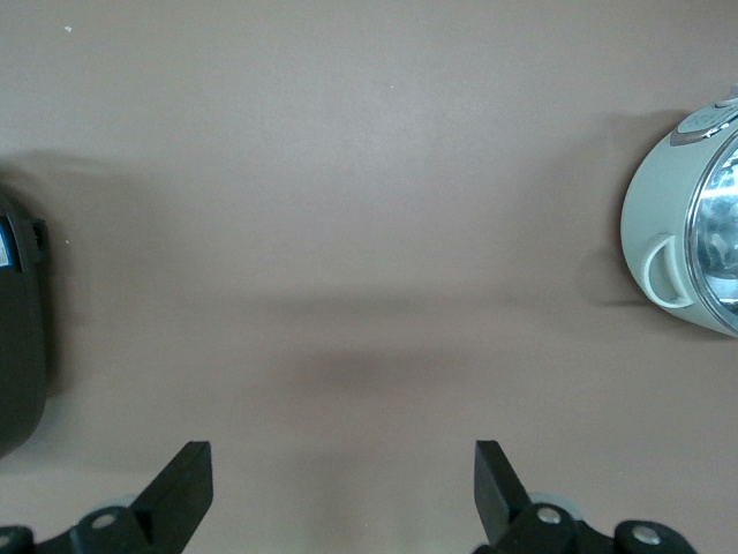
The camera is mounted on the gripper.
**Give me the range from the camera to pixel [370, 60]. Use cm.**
about 50.6 centimeters

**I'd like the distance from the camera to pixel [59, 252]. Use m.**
about 0.557 meters

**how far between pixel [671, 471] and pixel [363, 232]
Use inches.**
about 20.4 inches

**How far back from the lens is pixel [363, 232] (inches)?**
about 21.4 inches

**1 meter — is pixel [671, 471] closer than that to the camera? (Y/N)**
Y

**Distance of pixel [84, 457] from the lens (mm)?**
about 610 millimeters

